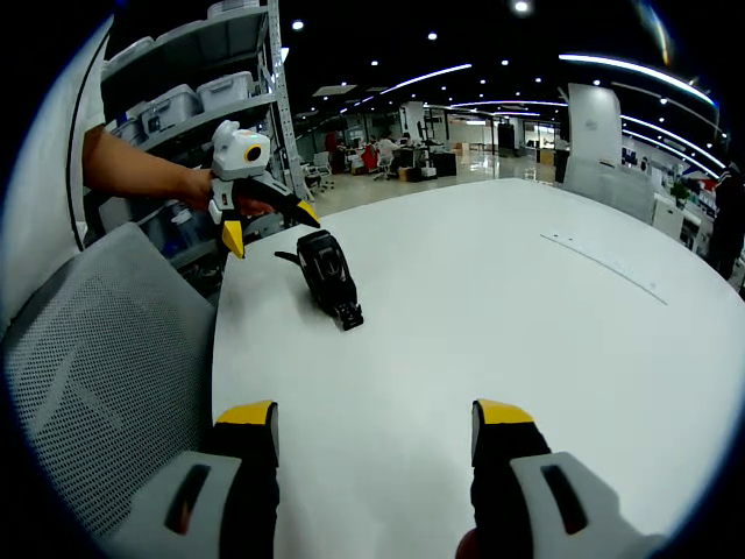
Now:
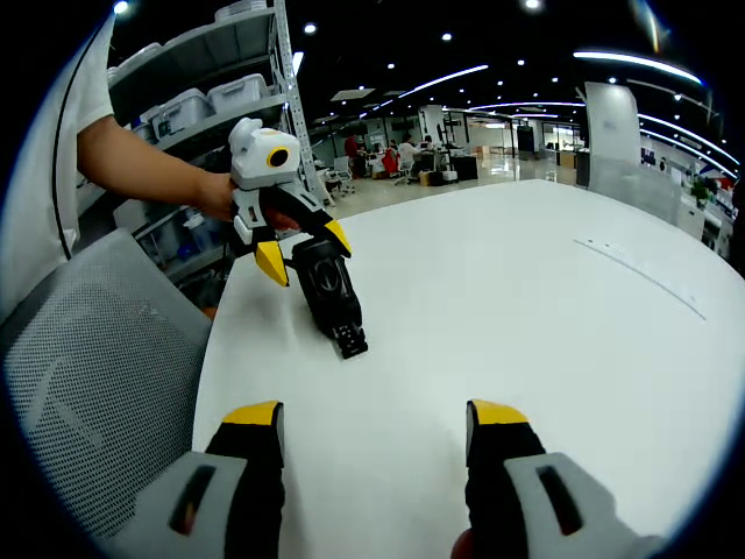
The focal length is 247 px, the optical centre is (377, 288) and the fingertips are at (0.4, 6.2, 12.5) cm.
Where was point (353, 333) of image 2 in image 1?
[351, 310]
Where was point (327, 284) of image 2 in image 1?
[331, 269]
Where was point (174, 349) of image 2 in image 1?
[186, 335]
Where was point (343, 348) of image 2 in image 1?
[345, 321]
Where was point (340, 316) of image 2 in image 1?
[339, 297]
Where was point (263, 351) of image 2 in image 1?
[271, 330]
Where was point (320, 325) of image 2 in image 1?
[322, 304]
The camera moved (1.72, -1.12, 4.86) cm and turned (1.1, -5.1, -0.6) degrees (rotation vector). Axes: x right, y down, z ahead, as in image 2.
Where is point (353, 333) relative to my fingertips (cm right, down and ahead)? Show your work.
Match in image 1: (351, 310)
Lens distortion: small
With the camera's turn undone = (351, 310) rotated by (-1.1, 5.1, 0.6) degrees = (373, 315)
Parallax in x = 373 - 353 = 20 px
Pixels from centre = 373 - 377 = -4 px
Depth = (focal length * move right - pixels from centre * move ahead) / parallax = (247 * 1.72 - (-4) * 4.86) / 20 = (424.84 - (-19.44)) / 20 = 444.28 / 20 = 22.2 cm
Right of the camera ≈ -2.2 cm
Down from the camera ≈ 4.2 cm
From the fingertips = (right, down, depth) - fingertips = (-2.2, 4.2, 22.2) - (0.4, 6.2, 12.5) = (-2.6, -2.0, 9.7) cm
Between the fingers? no
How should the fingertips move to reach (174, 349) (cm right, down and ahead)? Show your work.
Match in image 1: (186, 335)
Lens distortion: too large to triangulate
Depth by eye ≈ 20.6 cm
Right of the camera ≈ -23.6 cm
Down from the camera ≈ 7.2 cm
From the fingertips = (right, down, depth) - fingertips = (-23.6, 7.2, 20.6) - (0.4, 6.2, 12.5) = (-24.0, 1.0, 8.1) cm
Between the fingers? no
